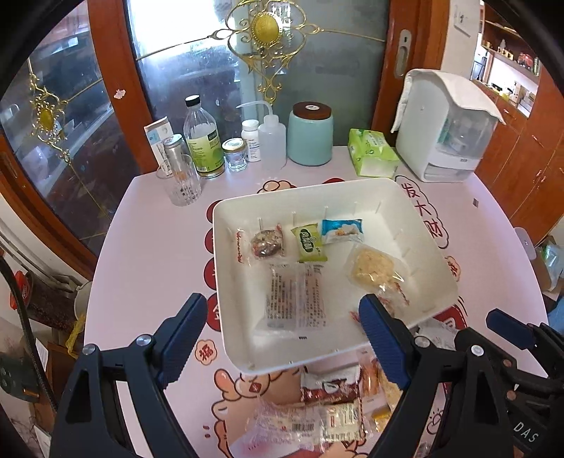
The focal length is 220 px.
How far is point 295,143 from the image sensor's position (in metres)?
0.462

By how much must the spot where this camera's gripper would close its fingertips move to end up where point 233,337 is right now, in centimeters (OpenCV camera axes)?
(-5.6, 8.5, 10.8)

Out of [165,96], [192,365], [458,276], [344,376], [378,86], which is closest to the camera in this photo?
[344,376]

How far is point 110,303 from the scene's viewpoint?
0.310 m

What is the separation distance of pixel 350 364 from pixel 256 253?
0.224 m

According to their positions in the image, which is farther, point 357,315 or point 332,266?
point 332,266

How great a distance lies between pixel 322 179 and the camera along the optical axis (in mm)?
476

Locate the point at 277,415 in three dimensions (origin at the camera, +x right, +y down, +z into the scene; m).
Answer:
(-0.004, 0.212, 0.196)

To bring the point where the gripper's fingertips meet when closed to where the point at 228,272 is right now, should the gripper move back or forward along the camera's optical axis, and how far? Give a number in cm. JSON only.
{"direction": "forward", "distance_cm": 16.8}

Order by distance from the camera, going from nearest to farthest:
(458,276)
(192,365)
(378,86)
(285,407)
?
1. (285,407)
2. (192,365)
3. (458,276)
4. (378,86)

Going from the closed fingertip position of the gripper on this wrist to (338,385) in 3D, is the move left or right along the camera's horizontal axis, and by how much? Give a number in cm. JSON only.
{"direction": "right", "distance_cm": 7.7}

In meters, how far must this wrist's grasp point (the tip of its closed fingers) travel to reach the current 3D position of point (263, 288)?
0.206

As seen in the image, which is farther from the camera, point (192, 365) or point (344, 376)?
point (192, 365)

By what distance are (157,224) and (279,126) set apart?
33.8 centimetres

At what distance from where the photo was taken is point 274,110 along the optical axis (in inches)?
18.95

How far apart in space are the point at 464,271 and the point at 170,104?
0.763m

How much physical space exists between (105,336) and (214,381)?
231 mm

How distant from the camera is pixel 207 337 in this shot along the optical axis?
0.946ft

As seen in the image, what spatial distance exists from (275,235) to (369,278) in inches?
6.42

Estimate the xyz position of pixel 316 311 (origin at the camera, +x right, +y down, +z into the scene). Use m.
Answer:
(0.046, 0.093, 0.265)

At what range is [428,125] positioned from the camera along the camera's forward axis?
0.362 meters

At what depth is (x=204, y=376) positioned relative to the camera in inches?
10.00

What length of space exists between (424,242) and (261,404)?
0.343 metres

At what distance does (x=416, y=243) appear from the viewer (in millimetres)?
310

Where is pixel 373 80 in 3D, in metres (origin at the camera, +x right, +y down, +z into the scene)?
(0.251, -0.426, 0.429)

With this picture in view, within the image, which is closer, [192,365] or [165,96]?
[192,365]

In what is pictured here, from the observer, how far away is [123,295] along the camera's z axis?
32.1 centimetres
